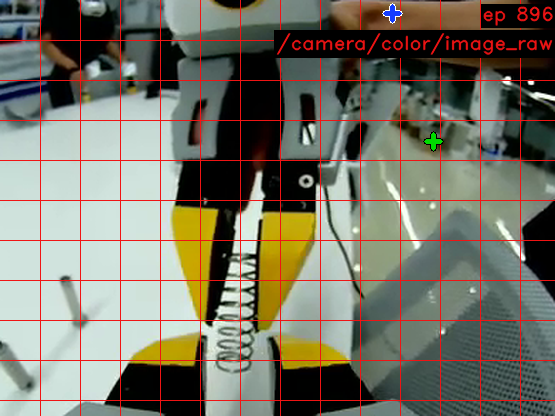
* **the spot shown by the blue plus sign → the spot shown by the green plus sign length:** 559 cm
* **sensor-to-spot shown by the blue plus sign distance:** 19 cm
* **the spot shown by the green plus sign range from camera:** 492 cm
